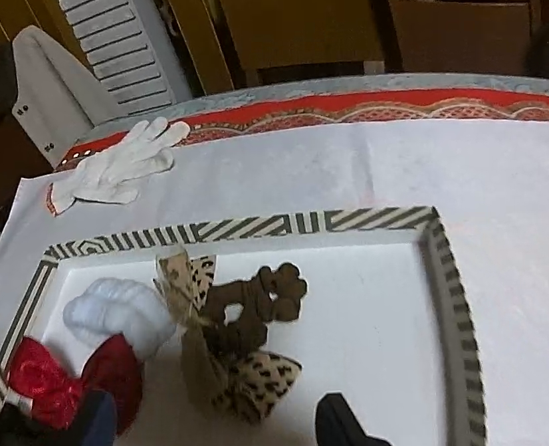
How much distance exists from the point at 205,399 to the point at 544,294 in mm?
248

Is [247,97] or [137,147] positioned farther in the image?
[247,97]

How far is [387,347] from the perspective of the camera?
242 millimetres

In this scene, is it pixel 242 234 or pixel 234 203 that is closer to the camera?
pixel 242 234

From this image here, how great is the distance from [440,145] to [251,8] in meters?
0.634

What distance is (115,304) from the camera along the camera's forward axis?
25.6 centimetres

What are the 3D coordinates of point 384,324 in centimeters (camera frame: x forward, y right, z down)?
(25.5, 7.3, 6.3)

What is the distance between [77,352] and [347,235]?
0.745ft

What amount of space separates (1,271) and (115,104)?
2.297 ft

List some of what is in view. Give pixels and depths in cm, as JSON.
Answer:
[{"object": "brown scrunchie", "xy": [230, 332], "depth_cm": 24.4}, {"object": "pale blue scrunchie", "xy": [116, 312], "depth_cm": 25.2}, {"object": "white work glove", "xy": [116, 165], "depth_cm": 45.3}, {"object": "red satin bow", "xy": [51, 378], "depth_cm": 23.6}]

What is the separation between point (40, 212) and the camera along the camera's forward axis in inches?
17.42

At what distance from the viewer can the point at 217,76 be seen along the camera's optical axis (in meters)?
1.013

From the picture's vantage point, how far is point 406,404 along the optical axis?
0.214 metres

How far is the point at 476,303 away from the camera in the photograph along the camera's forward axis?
256 mm

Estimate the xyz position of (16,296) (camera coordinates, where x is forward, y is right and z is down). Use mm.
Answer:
(345, -258, 66)

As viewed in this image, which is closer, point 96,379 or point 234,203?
point 96,379

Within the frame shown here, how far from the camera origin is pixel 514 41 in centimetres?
72.8

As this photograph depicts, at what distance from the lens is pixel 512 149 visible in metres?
0.366
